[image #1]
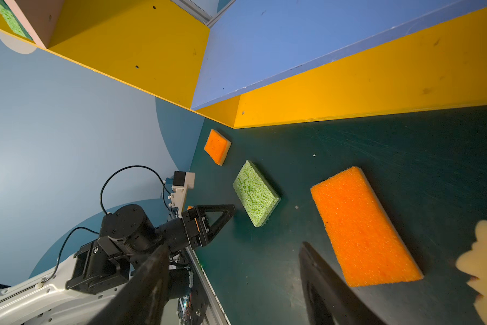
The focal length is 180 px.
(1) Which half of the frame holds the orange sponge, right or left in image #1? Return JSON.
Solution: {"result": "right"}
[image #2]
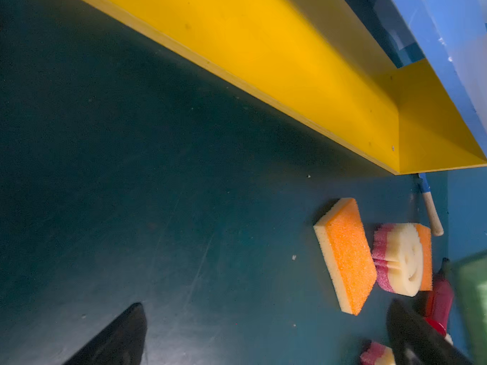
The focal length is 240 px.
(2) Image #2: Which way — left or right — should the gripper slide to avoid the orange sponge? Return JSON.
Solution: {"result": "left"}
